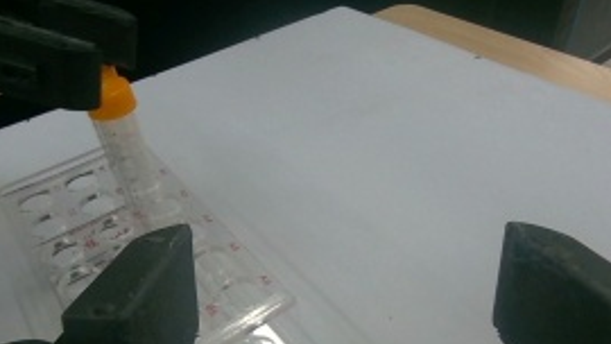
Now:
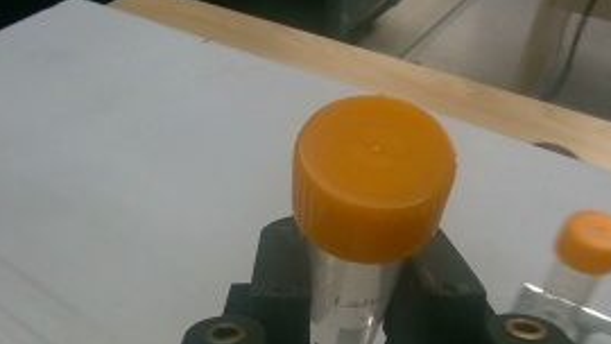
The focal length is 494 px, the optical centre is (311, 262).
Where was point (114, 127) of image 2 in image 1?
[382, 132]
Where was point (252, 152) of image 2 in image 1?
[539, 180]
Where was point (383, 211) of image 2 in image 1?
moved
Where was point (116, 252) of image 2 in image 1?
[387, 261]
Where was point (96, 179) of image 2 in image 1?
[364, 181]
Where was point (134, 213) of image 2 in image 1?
[406, 223]
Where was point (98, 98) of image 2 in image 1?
[366, 101]
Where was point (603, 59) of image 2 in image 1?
out of view
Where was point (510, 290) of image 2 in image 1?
out of view
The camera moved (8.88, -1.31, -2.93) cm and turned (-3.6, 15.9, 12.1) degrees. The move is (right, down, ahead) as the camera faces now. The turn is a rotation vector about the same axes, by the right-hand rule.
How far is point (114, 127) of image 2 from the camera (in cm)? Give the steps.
Same point in image 1: (382, 132)
Lens distortion: small
Corrected for the turn = (382, 132) rotated by (3.6, -15.9, -12.1) degrees = (212, 100)
Disparity in x = 212 - 114 = 98 px
Pixels from centre = 212 - 311 = -99 px
Depth = (focal length * move right - pixels from centre * move ahead) / disparity = (494 * 8.88 - (-99) * (-2.93)) / 98 = (4386.72 - 290.07) / 98 = 4096.65 / 98 = 41.8 cm
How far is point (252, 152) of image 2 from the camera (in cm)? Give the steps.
Same point in image 1: (539, 180)
Lens distortion: small
Corrected for the turn = (539, 180) rotated by (3.6, -15.9, -12.1) degrees = (368, 126)
Disparity in x = 368 - 252 = 116 px
Pixels from centre = 368 - 311 = 57 px
Depth = (focal length * move right - pixels from centre * move ahead) / disparity = (494 * 8.88 - 57 * (-2.93)) / 116 = (4386.72 - (-167.01)) / 116 = 4553.73 / 116 = 39.3 cm
